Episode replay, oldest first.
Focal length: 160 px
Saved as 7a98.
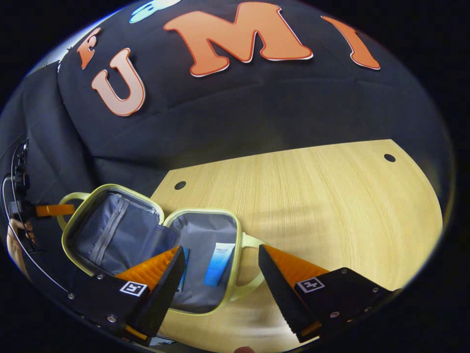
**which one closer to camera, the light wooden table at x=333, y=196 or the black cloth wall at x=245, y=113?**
light wooden table

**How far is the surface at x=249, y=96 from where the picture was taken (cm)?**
41.3

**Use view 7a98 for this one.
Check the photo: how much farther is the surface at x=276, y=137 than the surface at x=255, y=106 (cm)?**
8.4

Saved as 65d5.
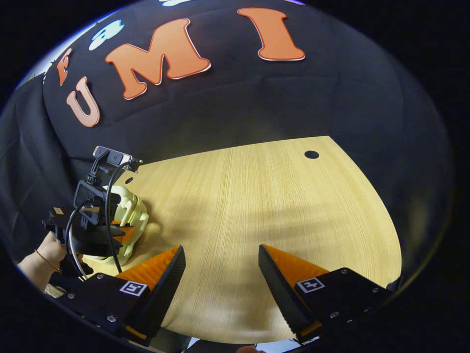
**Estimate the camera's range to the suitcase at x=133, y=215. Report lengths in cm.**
33.2

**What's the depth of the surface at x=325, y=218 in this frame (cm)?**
31.0

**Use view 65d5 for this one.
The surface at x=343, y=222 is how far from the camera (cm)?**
28.5

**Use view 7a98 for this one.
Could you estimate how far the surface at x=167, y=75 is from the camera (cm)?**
35.4

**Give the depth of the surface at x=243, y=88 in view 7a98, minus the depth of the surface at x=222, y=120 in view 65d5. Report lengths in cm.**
-14.9

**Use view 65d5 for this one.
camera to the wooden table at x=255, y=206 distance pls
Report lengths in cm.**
39.2

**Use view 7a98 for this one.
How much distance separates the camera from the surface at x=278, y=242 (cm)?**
32.0

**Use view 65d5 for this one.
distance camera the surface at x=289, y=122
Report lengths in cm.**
53.0

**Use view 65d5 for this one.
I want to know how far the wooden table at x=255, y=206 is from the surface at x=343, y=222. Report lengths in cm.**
22.9

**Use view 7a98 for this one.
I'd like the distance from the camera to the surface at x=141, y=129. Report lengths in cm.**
51.3

